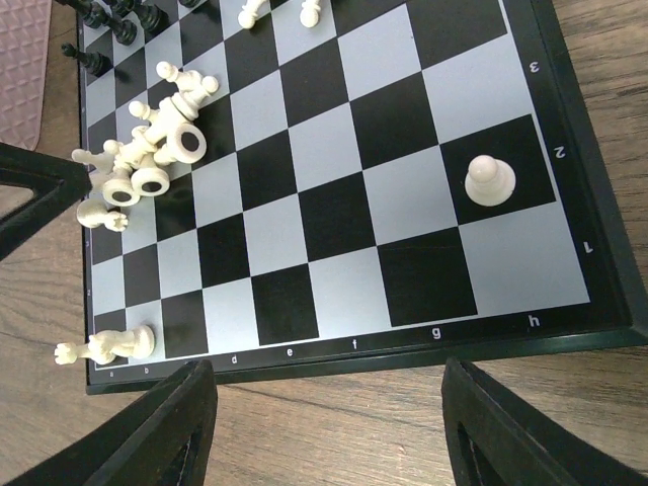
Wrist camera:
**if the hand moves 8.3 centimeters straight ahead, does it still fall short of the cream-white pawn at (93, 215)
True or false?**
true

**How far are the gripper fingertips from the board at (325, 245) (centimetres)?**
7.9 centimeters

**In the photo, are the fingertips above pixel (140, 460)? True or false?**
true

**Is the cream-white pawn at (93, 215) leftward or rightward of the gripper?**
left

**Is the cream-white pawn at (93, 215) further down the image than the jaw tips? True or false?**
false

